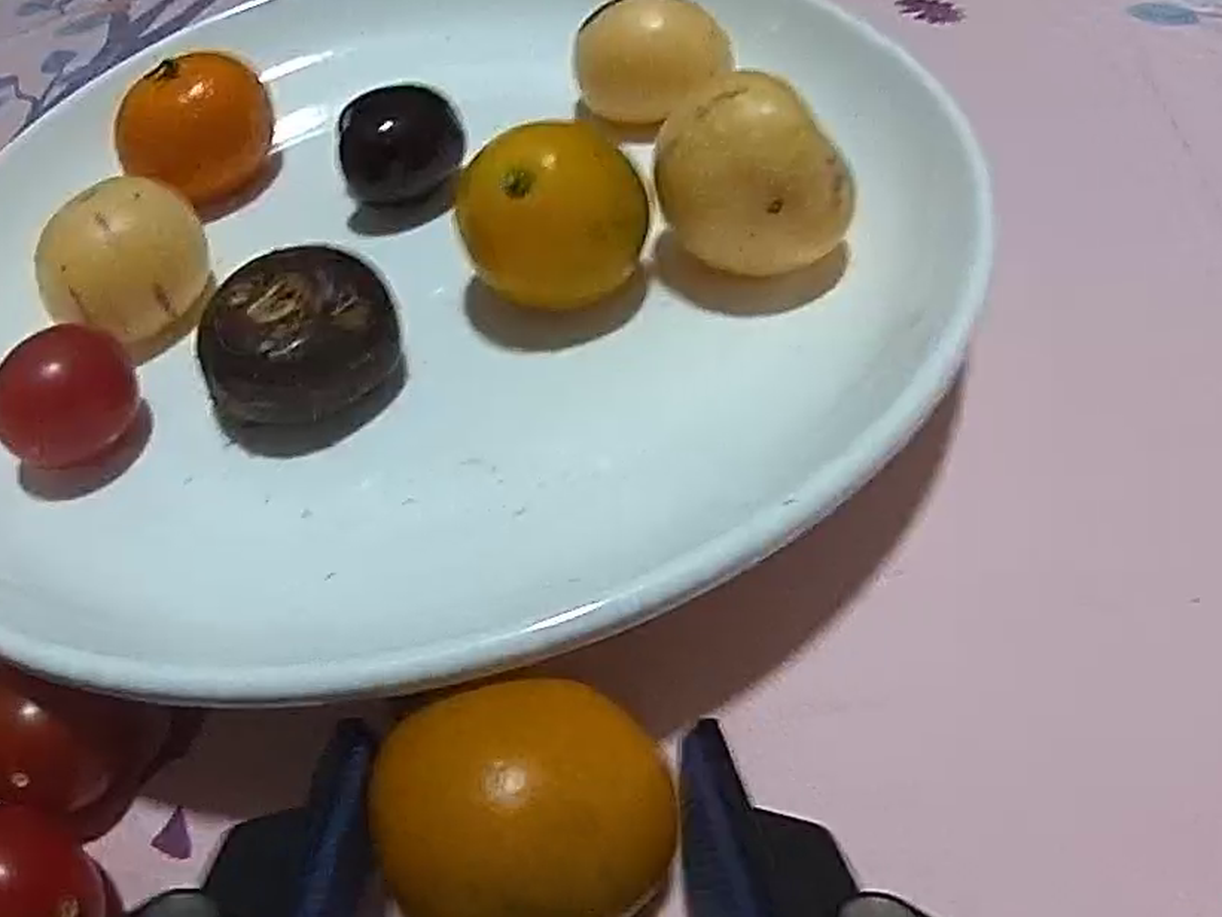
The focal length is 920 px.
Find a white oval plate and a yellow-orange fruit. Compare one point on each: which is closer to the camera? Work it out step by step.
White oval plate: at (529, 529), depth ~ 15.1 cm
Yellow-orange fruit: at (524, 819), depth ~ 9.8 cm
Compare the depths: 9.8 < 15.1
Closer to the camera: yellow-orange fruit
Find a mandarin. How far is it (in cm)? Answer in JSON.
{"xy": [197, 127], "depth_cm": 20.8}
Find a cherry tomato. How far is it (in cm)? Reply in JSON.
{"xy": [63, 395], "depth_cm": 16.1}
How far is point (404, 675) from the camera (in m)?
0.106
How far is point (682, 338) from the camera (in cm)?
17.4
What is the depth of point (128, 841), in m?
0.135
